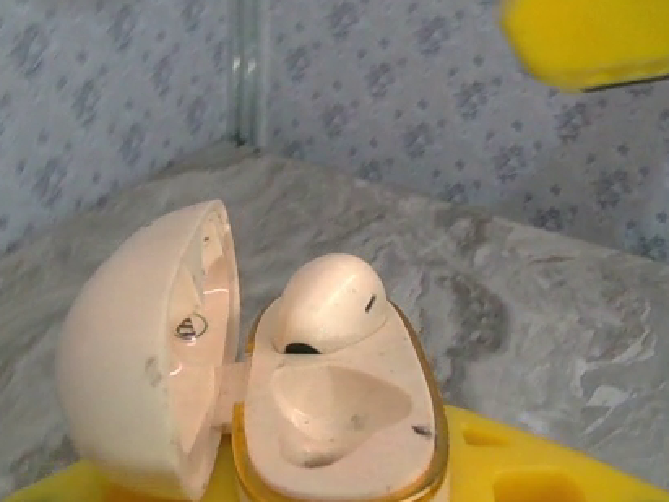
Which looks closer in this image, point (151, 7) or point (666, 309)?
point (666, 309)

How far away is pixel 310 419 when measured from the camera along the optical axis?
0.228 ft

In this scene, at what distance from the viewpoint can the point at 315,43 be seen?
0.791m

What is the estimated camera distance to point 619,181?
698 millimetres

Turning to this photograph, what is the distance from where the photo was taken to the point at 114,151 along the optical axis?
27.10 inches

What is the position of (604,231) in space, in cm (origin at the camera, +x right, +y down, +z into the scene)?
(31.1, -2.3, 73.2)

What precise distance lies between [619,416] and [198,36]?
1.984ft

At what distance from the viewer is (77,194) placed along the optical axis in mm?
657

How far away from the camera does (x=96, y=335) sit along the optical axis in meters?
0.057

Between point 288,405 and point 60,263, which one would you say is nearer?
point 288,405

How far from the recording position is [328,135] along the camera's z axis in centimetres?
84.4

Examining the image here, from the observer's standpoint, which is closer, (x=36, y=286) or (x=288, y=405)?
(x=288, y=405)

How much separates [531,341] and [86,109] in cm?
47.7

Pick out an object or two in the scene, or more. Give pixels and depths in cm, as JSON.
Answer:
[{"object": "tan charging case", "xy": [335, 439], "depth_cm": 6.8}]

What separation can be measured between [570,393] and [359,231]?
0.261 m

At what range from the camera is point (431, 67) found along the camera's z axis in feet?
2.424

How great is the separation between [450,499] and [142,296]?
0.120 feet

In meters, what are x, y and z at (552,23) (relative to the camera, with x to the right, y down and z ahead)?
(0.047, -0.049, 0.134)
